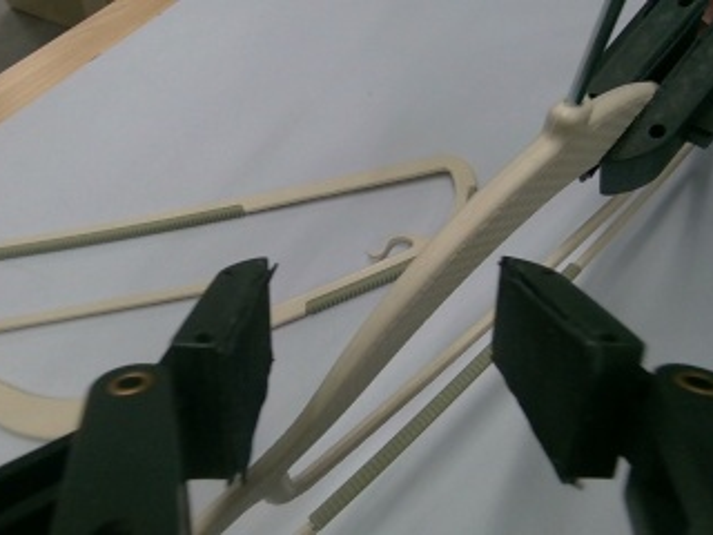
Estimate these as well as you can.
the spot at <531, 170> depth value	10.4 centimetres
spatial distance the spot at <460, 482> to the spot at <471, 500>	0.7 centimetres
the spot at <616, 275>–the spot at <74, 293> distance	28.1 centimetres
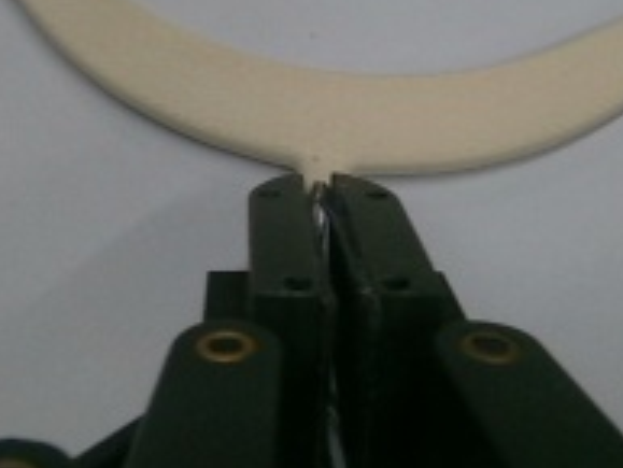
the spot at <256, 192> depth value	9.2 centimetres
spatial distance the spot at <169, 240> to the spot at <466, 111>	5.4 centimetres
the spot at <366, 456>–the spot at <476, 62> distance	8.0 centimetres
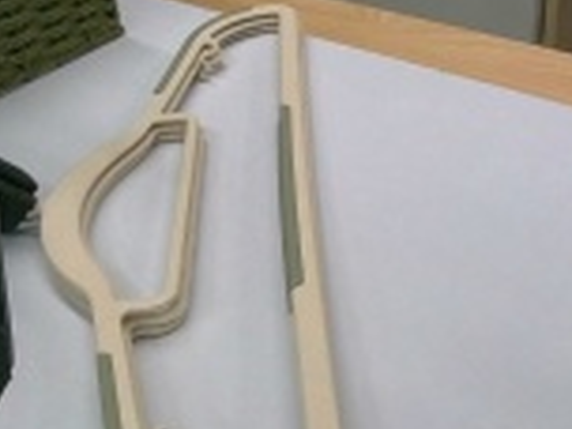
the spot at <468, 13> depth value	162.7 centimetres
spatial distance the spot at <468, 13> to the spot at <306, 62>	121.0 centimetres
the spot at <99, 378>–the spot at <129, 363> distance	1.3 centimetres
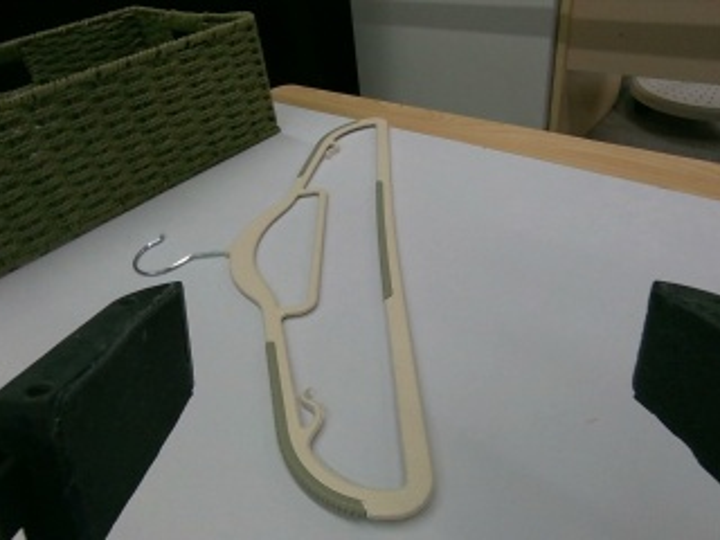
the spot at <277, 97> depth value	67.5 centimetres
spatial distance the spot at <439, 48> to the spot at <277, 97>	104.2 centimetres
the spot at <637, 41>–the spot at <442, 293> distance	127.3 centimetres
